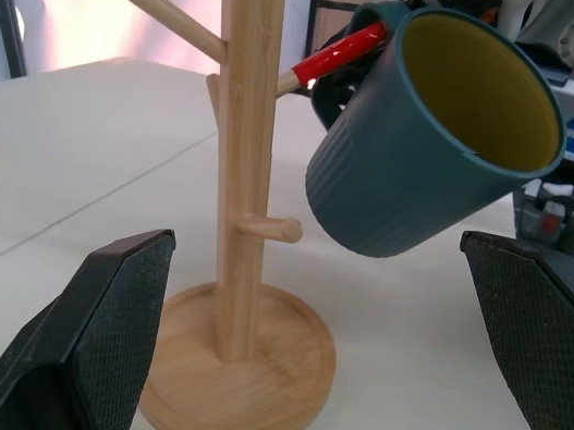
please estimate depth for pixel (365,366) Roughly 0.271 m.
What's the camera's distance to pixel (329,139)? Roughly 0.217 m.
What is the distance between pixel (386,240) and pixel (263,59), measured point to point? Roughly 0.107 m.
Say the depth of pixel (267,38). Roughly 0.169 m.
